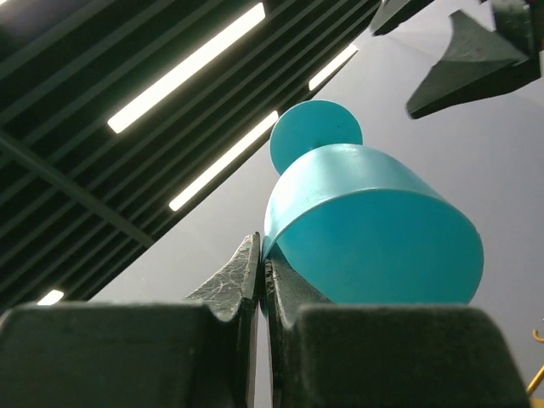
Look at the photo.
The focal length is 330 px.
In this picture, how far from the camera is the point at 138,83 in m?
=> Around 1.82 m
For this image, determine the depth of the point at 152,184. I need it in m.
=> Around 2.32 m
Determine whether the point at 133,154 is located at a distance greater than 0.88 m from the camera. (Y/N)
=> Y
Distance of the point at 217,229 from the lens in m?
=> Around 0.85 m
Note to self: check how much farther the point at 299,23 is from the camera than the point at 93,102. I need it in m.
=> Around 0.90 m
